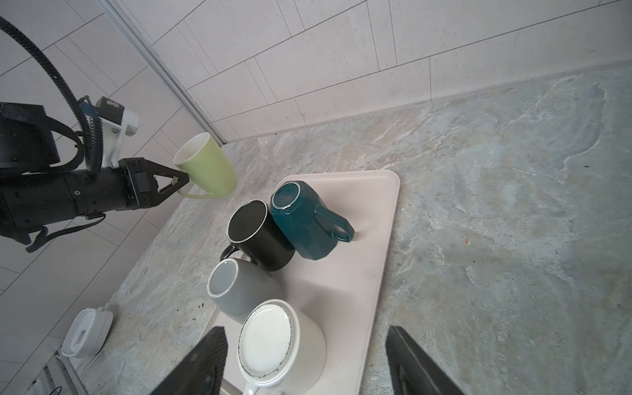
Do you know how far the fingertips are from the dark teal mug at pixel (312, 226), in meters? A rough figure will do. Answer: 0.23
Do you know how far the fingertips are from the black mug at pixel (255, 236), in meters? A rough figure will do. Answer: 0.25
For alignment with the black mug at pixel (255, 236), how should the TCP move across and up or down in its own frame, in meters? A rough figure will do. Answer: left 0.08, then down 0.10
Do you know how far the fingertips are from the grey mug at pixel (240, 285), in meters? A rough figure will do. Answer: 0.22
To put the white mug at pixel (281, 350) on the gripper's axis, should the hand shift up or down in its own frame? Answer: down
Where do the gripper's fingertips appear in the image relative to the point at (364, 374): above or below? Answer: above
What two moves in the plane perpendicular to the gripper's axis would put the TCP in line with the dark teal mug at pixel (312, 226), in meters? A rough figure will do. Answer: right 0.01, then down 0.08
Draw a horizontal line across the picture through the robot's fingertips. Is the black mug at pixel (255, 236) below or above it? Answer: above
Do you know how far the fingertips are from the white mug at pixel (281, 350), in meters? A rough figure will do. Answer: 0.17
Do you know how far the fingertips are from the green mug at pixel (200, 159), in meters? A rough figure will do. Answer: 0.39
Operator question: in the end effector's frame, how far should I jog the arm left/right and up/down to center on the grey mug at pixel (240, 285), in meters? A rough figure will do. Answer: left 0.09, then down 0.13
